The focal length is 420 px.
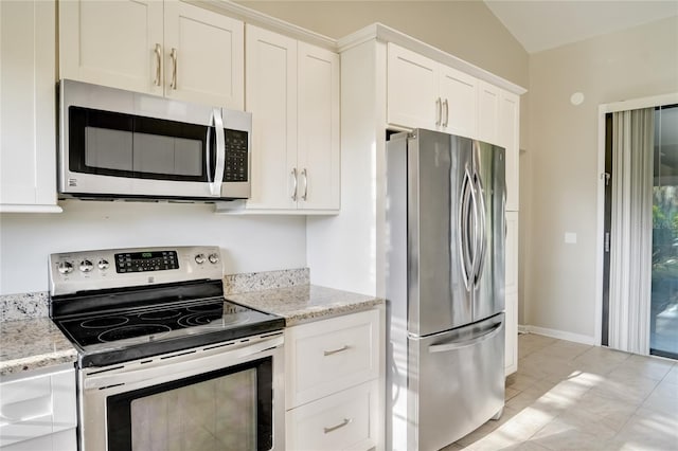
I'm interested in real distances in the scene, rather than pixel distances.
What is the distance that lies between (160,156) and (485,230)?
1.80m

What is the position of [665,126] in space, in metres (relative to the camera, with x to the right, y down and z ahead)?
(3.00, -0.91, 3.87)

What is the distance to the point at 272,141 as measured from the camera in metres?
2.16

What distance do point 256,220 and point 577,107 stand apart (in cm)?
377

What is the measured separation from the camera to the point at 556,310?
461cm

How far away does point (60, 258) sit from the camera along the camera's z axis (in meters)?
1.78

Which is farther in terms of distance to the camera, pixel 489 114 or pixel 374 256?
pixel 489 114

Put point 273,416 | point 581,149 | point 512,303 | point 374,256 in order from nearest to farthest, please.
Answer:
point 273,416 < point 374,256 < point 512,303 < point 581,149

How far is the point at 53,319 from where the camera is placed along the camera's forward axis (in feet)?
5.68

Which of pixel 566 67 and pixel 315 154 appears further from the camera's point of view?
pixel 566 67

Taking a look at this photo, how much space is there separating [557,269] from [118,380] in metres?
4.48

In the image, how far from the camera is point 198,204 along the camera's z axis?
222 cm

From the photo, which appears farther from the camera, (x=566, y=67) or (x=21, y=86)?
(x=566, y=67)

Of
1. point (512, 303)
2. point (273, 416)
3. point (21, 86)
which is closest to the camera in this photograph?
point (21, 86)

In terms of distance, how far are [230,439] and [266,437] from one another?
0.56ft

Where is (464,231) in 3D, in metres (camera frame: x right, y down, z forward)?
(0.70, 0.03, 2.34)

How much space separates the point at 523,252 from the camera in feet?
15.8

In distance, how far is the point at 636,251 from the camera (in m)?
4.03

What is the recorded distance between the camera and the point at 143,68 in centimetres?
174

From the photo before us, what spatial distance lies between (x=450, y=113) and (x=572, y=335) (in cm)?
317

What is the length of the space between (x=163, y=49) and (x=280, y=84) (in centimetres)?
59

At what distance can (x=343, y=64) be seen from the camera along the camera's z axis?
7.93ft

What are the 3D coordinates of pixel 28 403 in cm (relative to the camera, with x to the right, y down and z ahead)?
(-94, 54, 127)
